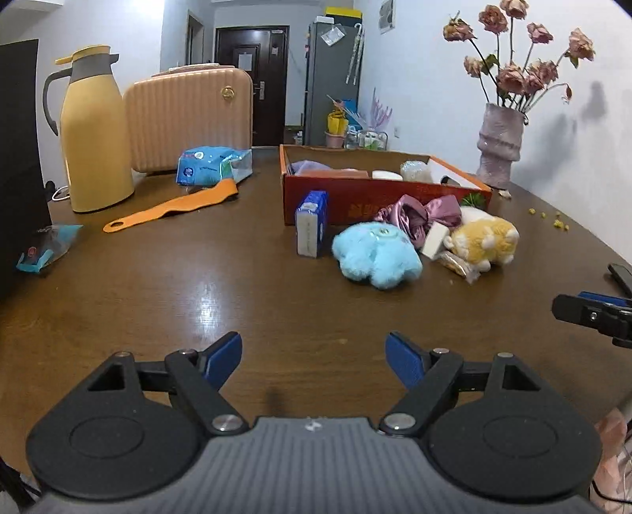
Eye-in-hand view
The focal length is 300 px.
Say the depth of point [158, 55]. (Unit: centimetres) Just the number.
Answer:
187.8
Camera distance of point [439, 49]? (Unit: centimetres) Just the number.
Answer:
118.3
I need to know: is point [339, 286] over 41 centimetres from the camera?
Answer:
no
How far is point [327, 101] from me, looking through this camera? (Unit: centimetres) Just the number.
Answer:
276.3
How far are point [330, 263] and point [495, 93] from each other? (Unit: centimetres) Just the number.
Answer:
111.8
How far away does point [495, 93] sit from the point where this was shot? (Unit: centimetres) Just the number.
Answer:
86.8
